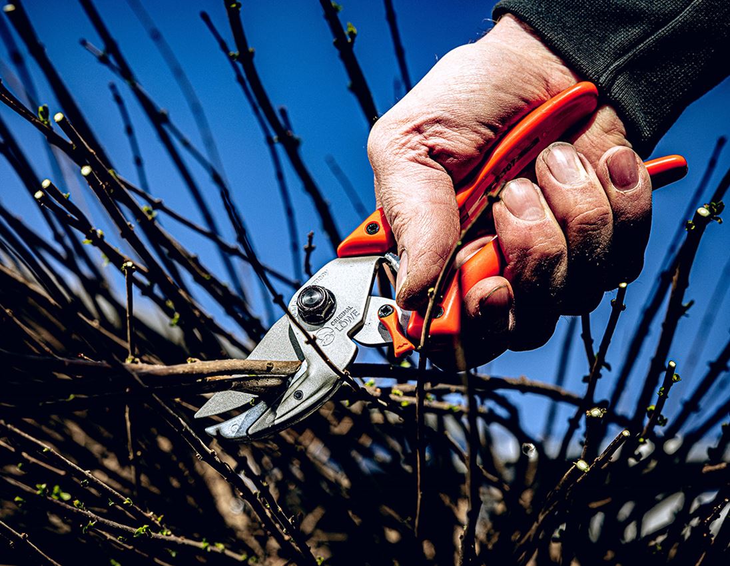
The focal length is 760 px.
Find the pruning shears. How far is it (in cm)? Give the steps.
Pixel: (373, 315)
Edges: (210, 433), (596, 104)
Size in pixels = sqrt((596 - 210)^2 + (433 - 104)^2) = 507 px
True size ≈ 19.6 cm
Depth = focal length * true size / size in pixels = 760 * 19.6 / 507 = 29.4 cm
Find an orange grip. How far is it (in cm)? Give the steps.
Pixel: (495, 262)
Edges: (407, 330), (679, 155)
Size in pixels = sqrt((679 - 407)^2 + (330 - 155)^2) = 323 px
True size ≈ 12.1 cm
Depth = focal length * true size / size in pixels = 760 * 12.1 / 323 = 28.5 cm
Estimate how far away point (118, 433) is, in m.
0.338
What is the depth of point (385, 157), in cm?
30.9
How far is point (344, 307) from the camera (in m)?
0.296
